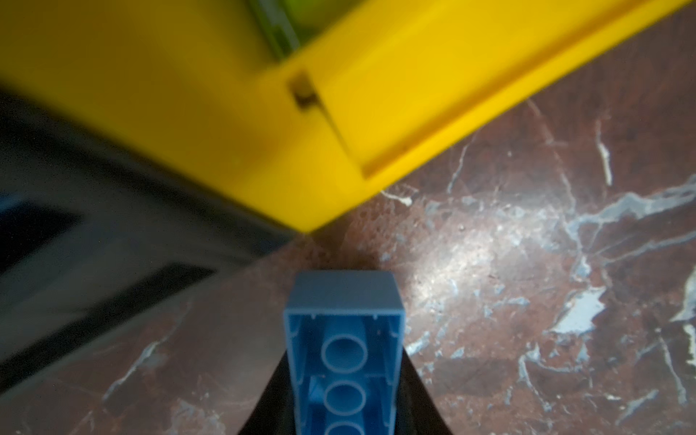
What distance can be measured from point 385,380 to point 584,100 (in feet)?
0.315

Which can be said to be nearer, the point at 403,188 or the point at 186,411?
the point at 403,188

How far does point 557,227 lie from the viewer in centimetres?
8.1

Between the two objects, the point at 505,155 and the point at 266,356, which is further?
the point at 266,356

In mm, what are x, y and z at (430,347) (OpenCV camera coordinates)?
(33, 49, 96)

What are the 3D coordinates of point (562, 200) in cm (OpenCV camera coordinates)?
(7.0, -0.5, 7.9)

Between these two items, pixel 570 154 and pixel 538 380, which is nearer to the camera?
pixel 570 154

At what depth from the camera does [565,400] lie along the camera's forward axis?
10.4cm

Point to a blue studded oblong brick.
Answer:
[344, 361]

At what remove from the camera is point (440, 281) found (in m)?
0.088

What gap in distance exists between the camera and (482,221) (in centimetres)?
8.1

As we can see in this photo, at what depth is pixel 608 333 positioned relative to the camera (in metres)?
0.094

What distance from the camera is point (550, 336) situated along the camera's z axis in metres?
0.094

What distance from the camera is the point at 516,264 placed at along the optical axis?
3.36 inches

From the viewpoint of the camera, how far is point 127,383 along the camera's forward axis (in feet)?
0.339

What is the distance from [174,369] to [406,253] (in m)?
0.104

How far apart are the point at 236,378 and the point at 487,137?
12.6cm

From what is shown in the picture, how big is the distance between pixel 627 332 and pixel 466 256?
7.3 centimetres
